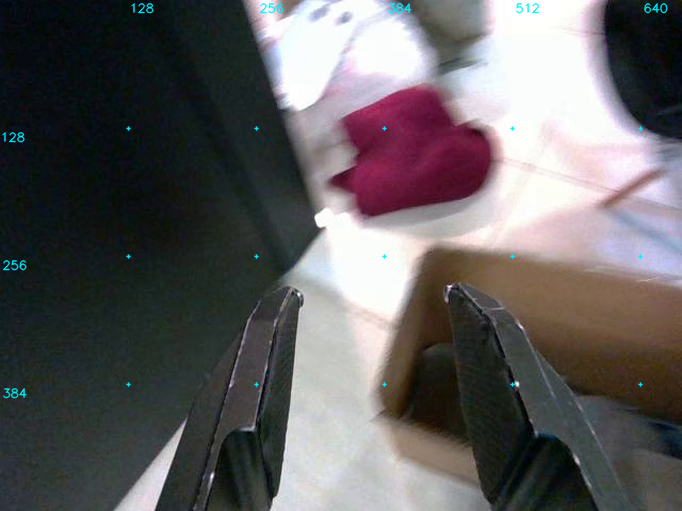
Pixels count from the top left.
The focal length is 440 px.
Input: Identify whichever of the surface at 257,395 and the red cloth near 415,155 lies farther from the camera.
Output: The red cloth near 415,155.
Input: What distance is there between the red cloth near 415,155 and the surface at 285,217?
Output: ~298 millimetres.
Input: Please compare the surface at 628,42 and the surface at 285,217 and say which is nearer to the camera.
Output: The surface at 628,42.
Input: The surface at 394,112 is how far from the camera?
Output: ~893 millimetres.
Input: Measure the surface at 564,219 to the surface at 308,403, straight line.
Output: ~639 millimetres.
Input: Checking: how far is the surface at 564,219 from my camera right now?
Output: ~907 millimetres.
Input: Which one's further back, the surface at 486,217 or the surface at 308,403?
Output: The surface at 486,217.
